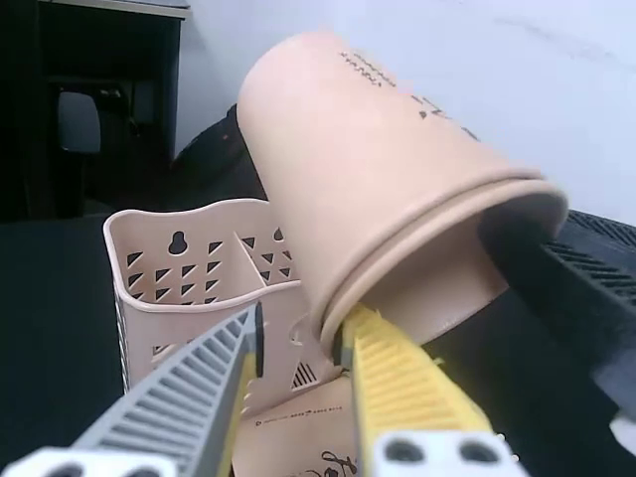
Q: So is the spot at x=113, y=435 further from the camera than 180 millimeters, would you say?
(1) Yes
(2) No
A: (2)
Q: Depth estimate for the spot at x=416, y=404, please.
(1) 88 millimeters
(2) 167 millimeters
A: (1)
Q: Camera-wise, the spot at x=504, y=224 or the paper cup seen at x=368, y=169, which is closer?
(1) the spot at x=504, y=224
(2) the paper cup seen at x=368, y=169
A: (2)
Q: camera to the spot at x=411, y=288 distance pls
(1) 678 millimeters
(2) 265 millimeters
(3) 424 millimeters
(4) 166 millimeters
A: (4)
Q: Quick one: the spot at x=604, y=187 nearer the lens than the spot at x=89, y=359?
(1) No
(2) Yes
A: (1)
Q: Work out how far the spot at x=314, y=238 is from the camera's viewpoint.
(1) 122 millimeters
(2) 76 millimeters
A: (1)
